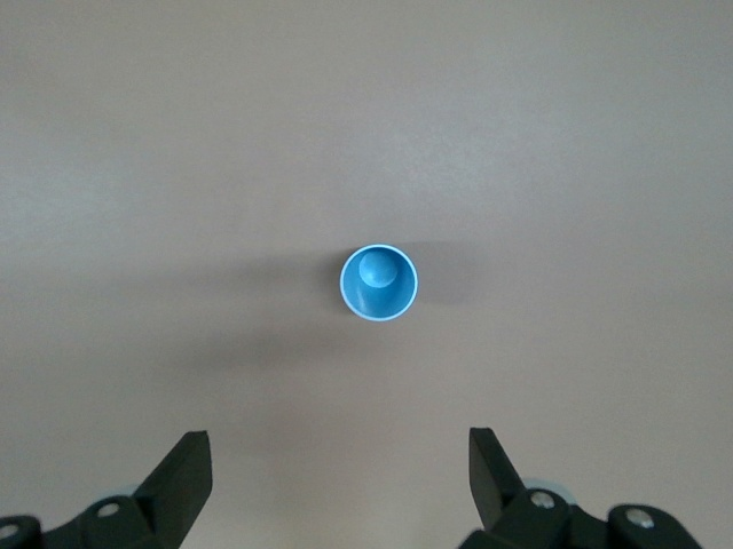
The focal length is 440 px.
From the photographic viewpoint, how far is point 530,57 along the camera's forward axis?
510 millimetres

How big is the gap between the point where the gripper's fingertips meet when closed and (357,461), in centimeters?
47.1

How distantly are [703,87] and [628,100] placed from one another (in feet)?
0.282

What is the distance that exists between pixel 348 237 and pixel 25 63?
436 millimetres

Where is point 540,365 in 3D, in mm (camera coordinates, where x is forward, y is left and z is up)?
(568, -219, -115)

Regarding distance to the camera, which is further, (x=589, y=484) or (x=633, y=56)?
(x=589, y=484)

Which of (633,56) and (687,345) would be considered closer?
(633,56)

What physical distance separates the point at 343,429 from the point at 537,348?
0.275 m

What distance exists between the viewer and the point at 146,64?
0.521 meters

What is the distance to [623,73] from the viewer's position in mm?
509

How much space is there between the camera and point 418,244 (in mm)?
547

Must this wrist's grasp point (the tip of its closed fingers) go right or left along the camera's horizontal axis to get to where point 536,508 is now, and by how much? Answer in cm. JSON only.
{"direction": "right", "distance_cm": 4.9}

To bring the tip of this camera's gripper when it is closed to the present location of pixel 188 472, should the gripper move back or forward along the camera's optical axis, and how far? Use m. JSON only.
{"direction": "back", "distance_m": 0.033}

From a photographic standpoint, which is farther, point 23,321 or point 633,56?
point 23,321

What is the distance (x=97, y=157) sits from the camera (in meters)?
0.540

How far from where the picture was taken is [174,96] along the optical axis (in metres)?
0.526

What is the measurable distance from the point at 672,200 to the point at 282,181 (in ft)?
1.550

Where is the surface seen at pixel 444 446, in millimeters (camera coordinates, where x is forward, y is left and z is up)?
(588, -101, -227)

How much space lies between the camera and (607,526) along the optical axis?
0.100 m

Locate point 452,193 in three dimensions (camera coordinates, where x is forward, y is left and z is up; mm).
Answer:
(537, -101, 100)

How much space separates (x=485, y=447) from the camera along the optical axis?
0.132 m

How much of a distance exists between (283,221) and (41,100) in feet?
1.065

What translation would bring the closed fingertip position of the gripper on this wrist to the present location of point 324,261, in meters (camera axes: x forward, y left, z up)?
(0.390, 0.045, 0.078)

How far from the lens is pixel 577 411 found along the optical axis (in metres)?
0.576

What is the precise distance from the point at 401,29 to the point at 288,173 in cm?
21.2
